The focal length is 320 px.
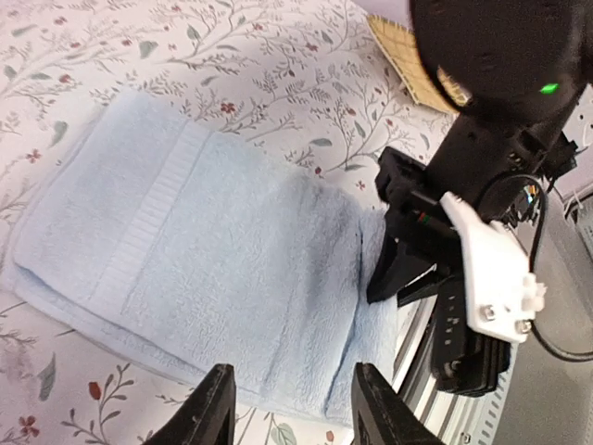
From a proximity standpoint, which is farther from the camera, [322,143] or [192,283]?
[322,143]

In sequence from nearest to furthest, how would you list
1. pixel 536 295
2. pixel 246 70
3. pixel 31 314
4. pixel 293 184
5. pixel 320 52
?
pixel 536 295
pixel 31 314
pixel 293 184
pixel 246 70
pixel 320 52

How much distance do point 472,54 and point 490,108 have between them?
27 mm

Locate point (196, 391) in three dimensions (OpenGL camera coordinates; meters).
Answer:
(-0.026, -0.047, -0.074)

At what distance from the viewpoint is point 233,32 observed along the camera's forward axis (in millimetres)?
325

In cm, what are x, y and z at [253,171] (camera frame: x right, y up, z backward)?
(-3.2, 3.7, -24.5)

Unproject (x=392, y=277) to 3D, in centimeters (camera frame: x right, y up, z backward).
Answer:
(6.4, -3.9, -19.6)

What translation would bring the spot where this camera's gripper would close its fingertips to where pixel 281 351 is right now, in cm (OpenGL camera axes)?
(-0.8, -3.5, -9.8)

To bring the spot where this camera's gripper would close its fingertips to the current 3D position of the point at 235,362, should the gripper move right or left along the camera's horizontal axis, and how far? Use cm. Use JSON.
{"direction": "left", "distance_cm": 3.6}

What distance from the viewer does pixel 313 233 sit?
240 mm

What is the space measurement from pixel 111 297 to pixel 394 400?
16.6 cm

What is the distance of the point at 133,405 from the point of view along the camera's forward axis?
147 millimetres

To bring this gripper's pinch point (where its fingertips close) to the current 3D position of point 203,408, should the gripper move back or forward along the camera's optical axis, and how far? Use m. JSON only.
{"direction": "back", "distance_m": 0.027}

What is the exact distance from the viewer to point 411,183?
0.519 ft

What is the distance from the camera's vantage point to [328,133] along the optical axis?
0.307 metres

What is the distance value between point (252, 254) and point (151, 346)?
9.1 centimetres

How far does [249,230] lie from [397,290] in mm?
110

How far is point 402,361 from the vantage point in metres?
0.250

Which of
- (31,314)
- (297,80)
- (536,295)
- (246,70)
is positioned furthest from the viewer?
(297,80)

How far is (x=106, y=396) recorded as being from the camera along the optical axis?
14.2 centimetres

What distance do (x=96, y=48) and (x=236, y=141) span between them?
0.601 ft

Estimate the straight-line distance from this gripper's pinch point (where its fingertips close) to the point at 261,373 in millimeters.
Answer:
102

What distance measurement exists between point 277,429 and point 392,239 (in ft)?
0.498

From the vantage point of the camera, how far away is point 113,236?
0.180 m

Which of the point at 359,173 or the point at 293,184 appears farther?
the point at 359,173

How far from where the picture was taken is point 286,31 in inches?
14.49

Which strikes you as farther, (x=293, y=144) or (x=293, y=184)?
(x=293, y=144)
